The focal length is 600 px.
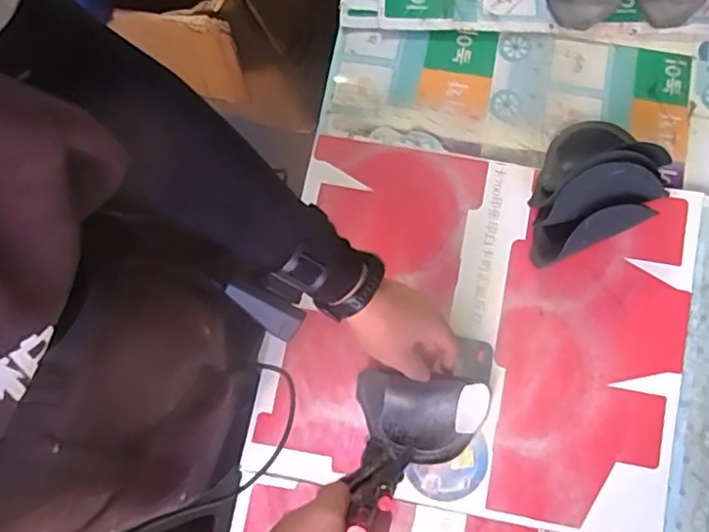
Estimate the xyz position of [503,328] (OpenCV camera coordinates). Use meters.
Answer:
(0.171, 0.071, 0.675)

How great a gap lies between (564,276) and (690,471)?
0.829 feet

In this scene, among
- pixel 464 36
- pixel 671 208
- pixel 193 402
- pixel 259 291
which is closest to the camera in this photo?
pixel 259 291

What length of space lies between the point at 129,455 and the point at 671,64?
2.367ft

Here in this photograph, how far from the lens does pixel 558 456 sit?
2.165ft

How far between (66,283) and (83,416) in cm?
15.5

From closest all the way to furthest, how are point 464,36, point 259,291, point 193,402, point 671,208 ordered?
point 259,291, point 193,402, point 671,208, point 464,36

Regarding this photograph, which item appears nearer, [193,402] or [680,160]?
[193,402]

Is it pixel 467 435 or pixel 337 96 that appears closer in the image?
pixel 467 435

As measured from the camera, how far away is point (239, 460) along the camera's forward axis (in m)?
0.70

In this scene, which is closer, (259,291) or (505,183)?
(259,291)

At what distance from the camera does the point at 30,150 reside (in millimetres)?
265

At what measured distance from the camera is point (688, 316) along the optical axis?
0.65m

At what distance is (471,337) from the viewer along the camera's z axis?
683 mm

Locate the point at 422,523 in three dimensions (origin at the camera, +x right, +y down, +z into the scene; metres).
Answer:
(0.076, 0.281, 0.668)

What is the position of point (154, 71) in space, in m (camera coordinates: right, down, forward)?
(-0.138, -0.136, 0.427)

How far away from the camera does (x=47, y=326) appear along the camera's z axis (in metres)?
0.31

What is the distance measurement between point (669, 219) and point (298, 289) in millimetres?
440

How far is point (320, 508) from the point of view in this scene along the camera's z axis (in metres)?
0.45

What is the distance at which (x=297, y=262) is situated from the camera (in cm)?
48.8

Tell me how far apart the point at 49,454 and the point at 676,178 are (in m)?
0.67

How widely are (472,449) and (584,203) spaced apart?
29.7cm

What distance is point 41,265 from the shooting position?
0.30 metres
